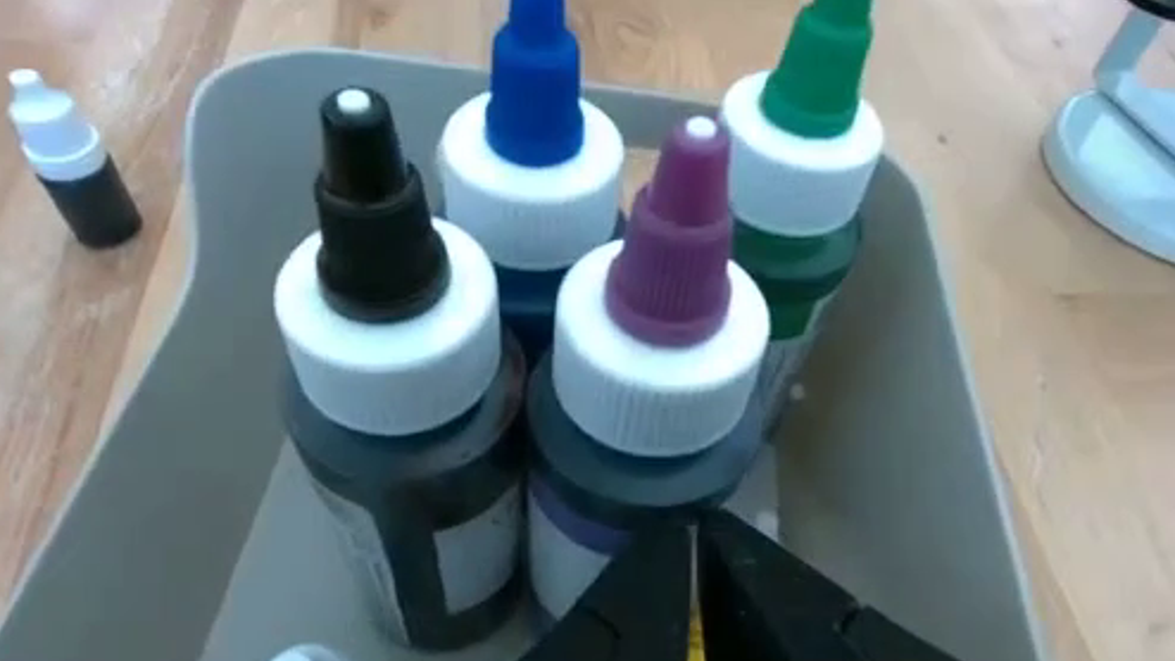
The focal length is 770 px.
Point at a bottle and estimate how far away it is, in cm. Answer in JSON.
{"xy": [531, 143], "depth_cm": 10.7}
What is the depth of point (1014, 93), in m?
0.33
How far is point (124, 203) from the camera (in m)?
0.22
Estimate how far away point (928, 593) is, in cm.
12.3
